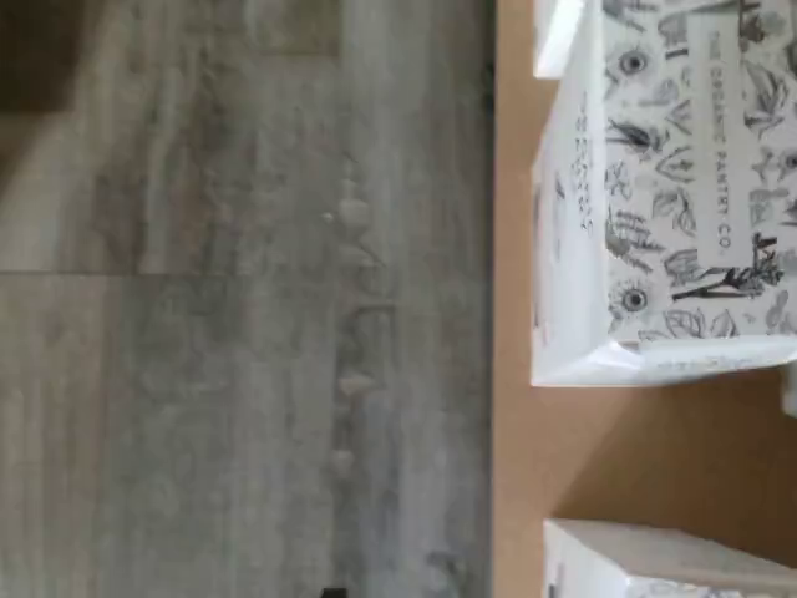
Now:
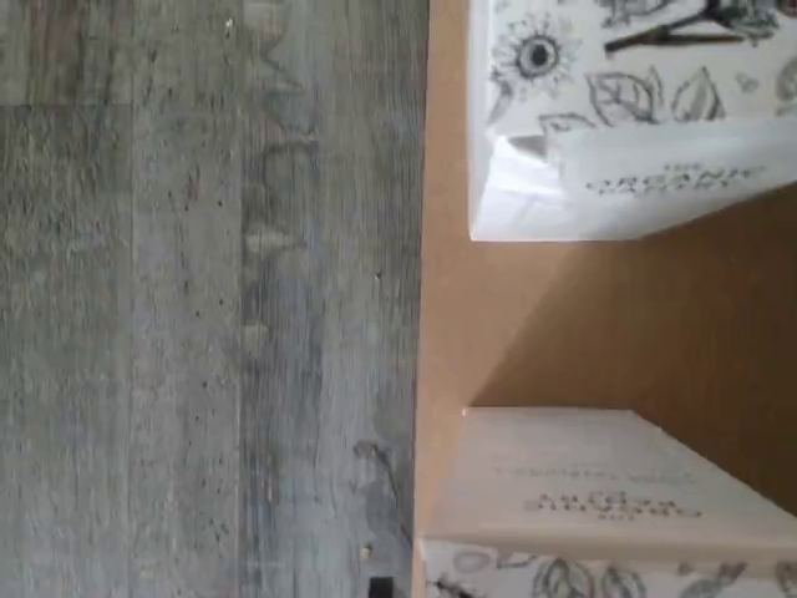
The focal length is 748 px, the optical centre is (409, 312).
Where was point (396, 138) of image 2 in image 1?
[458, 303]
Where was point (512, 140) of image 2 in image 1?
[621, 343]
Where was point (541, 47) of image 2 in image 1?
[636, 295]
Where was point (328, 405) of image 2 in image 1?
[404, 519]
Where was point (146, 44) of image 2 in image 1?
[263, 231]
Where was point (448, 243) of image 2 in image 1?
[514, 387]
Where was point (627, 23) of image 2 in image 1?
[683, 285]
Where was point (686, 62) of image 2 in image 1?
[717, 306]
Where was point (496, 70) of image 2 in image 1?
[611, 305]
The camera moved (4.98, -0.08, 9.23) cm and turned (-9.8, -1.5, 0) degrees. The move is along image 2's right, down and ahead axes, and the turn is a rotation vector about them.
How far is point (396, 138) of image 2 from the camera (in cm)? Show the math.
Match in image 1: (458, 303)
Lens distortion: small
Corrected for the turn = (458, 303) rotated by (9.8, 1.5, 0) degrees = (479, 173)
Disparity in x = 479 - 396 = 83 px
Pixels from centre = 479 - 409 = 70 px
Depth = (focal length * move right - pixels from centre * move ahead) / disparity = (748 * 4.98 - 70 * 9.23) / 83 = (3725.04 - 646.1) / 83 = 3078.94 / 83 = 37.1 cm
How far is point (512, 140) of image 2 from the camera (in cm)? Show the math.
Match in image 1: (621, 343)
Lens distortion: small
Corrected for the turn = (621, 343) rotated by (9.8, 1.5, 0) degrees = (644, 214)
Disparity in x = 644 - 512 = 132 px
Pixels from centre = 644 - 409 = 235 px
Depth = (focal length * move right - pixels from centre * move ahead) / disparity = (748 * 4.98 - 235 * 9.23) / 132 = (3725.04 - 2169.05) / 132 = 1555.99 / 132 = 11.8 cm
